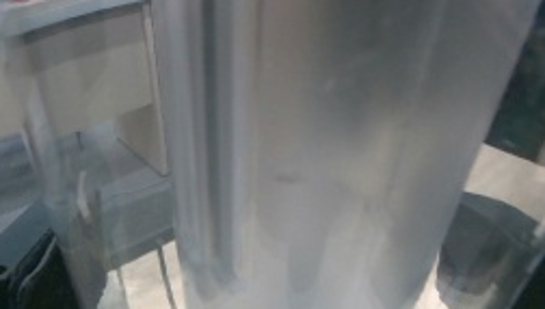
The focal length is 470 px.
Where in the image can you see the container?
(338, 165)

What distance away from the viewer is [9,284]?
2.38 inches

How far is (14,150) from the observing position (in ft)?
6.43

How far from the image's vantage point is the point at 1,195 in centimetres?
164.8

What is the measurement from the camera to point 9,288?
0.06m

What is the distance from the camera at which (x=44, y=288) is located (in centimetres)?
6.8
